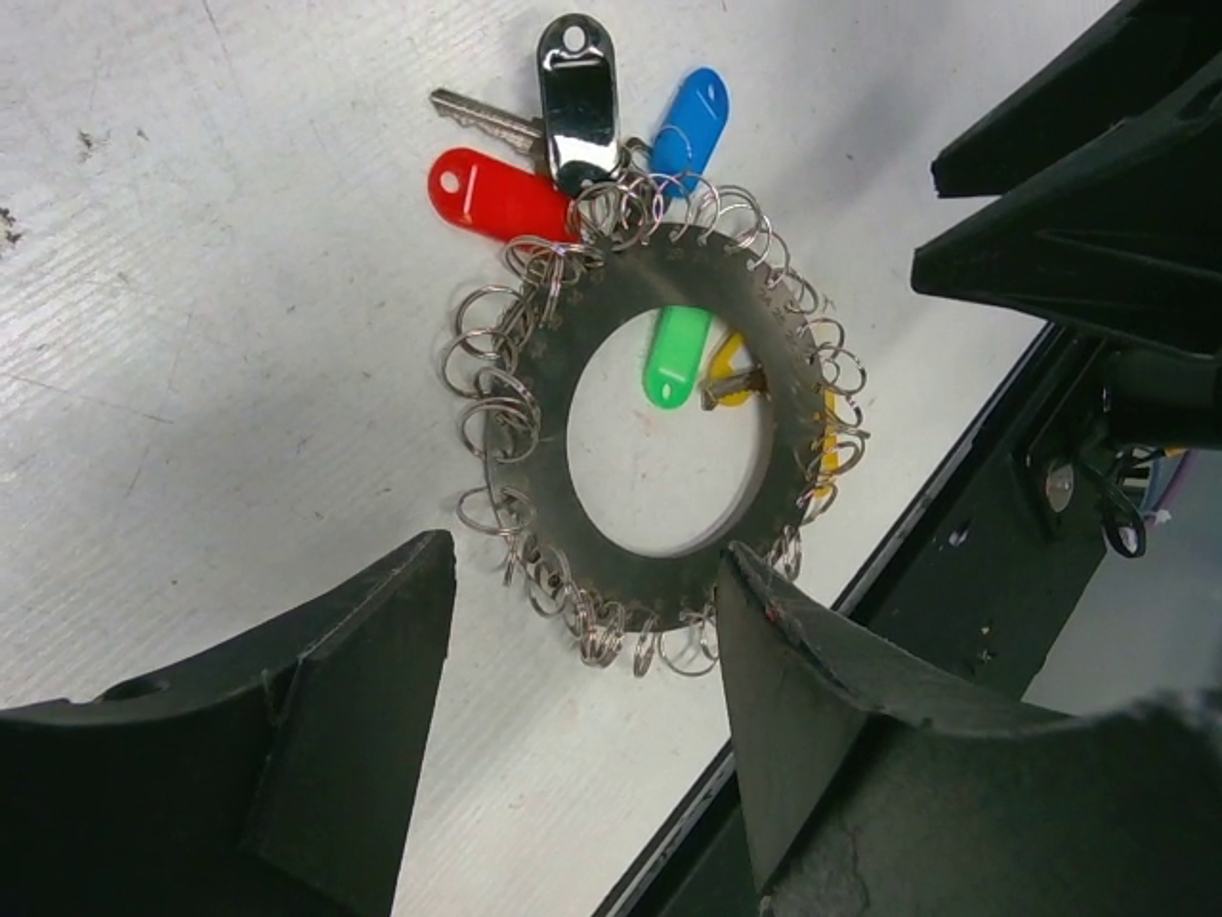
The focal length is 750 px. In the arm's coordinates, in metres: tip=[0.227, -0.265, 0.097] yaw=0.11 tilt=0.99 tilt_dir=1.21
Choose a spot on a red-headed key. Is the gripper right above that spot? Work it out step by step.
Red-headed key: at (485, 195)
Where the gripper would land: (432, 514)
Offset right in the picture ≈ 0.013 m
Offset up in the picture ≈ 0.092 m
Picture right, in the arm's axes = (cos(yaw), sin(yaw)) = (cos(0.11), sin(0.11)) = (0.994, 0.110)
Picture up, in the arm's axes = (-sin(yaw), cos(yaw)) = (-0.110, 0.994)
Move = offset right × picture right + offset up × picture up = 0.013 × (0.994, 0.110) + 0.092 × (-0.110, 0.994) = (0.003, 0.093) m
Target = tip + move = (0.227, -0.265) + (0.003, 0.093) = (0.230, -0.172) m
Length of the move = √(0.003² + 0.093²) = 0.093 m
Lined up (within 0.02 m)? 0.093 ≥ 0.02, so no
